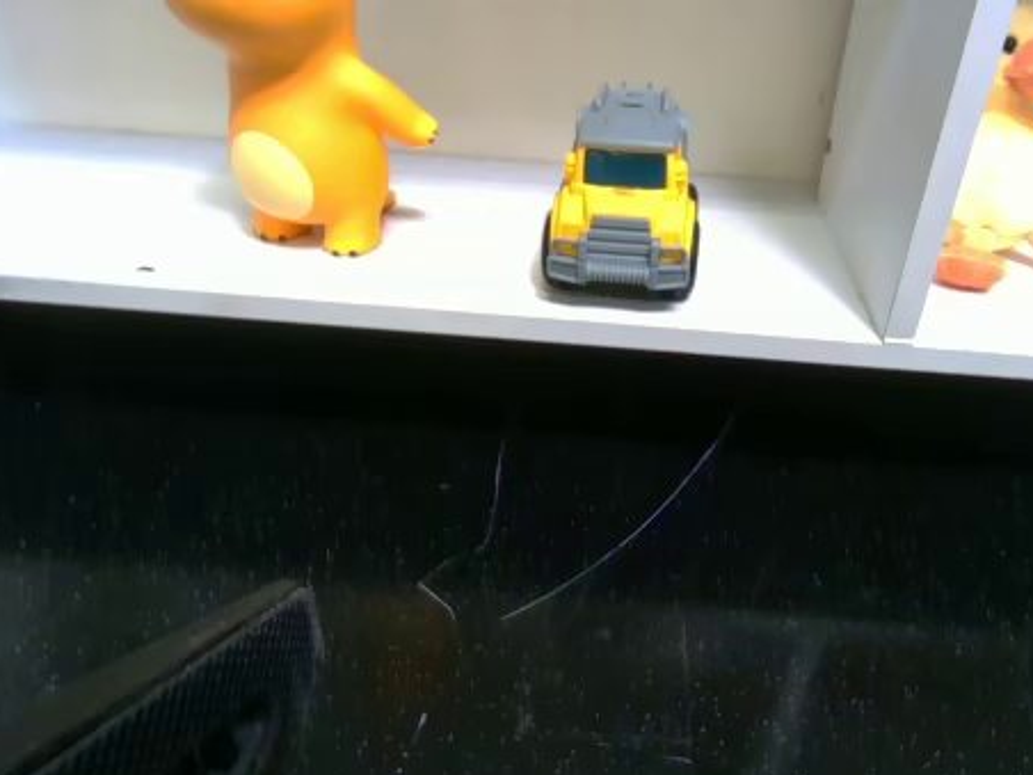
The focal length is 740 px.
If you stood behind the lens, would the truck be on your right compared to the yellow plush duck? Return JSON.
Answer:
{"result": "no"}
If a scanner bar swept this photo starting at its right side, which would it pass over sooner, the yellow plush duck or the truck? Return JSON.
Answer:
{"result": "the yellow plush duck"}
